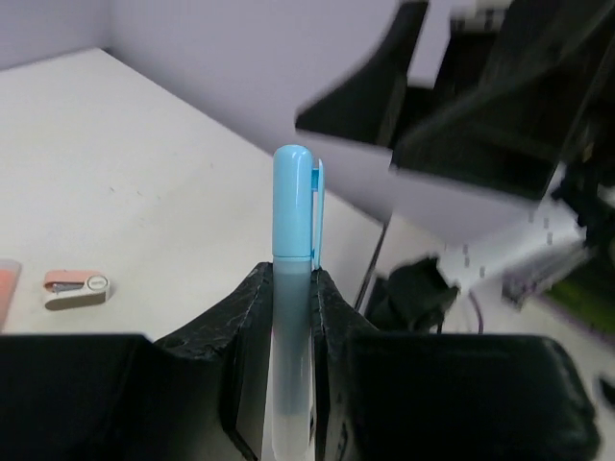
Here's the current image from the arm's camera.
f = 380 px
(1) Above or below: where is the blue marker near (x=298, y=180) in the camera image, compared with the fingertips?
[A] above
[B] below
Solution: [A] above
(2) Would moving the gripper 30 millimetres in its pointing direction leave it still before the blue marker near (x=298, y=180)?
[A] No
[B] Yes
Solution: [A] No
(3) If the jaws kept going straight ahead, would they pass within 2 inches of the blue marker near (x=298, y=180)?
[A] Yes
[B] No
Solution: [A] Yes
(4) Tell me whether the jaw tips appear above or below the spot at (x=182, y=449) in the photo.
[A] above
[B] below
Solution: [A] above
